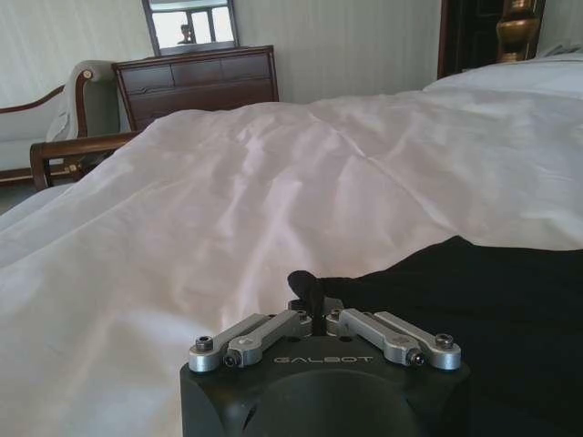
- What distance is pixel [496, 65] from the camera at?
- 1266 millimeters from the camera.
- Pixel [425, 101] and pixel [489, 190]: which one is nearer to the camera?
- That's pixel [489, 190].
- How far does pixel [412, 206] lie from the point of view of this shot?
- That's 376 millimeters.
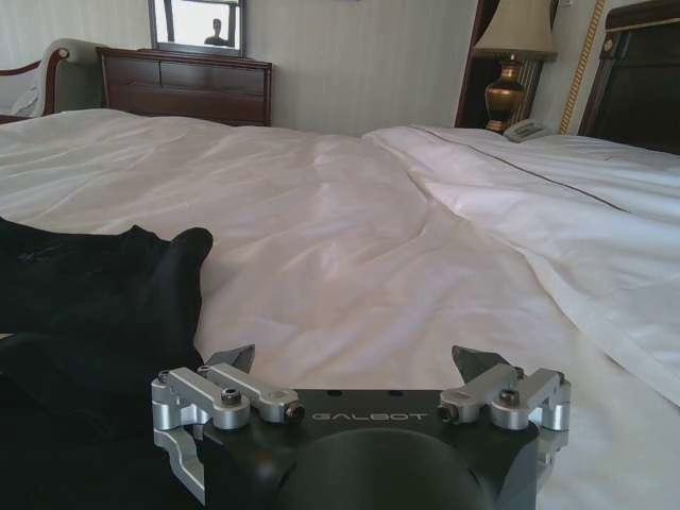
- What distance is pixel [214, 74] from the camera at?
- 2871 millimeters from the camera.
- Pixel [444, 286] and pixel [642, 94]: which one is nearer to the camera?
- That's pixel [444, 286].
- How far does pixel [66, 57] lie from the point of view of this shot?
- That's 2535 millimeters.
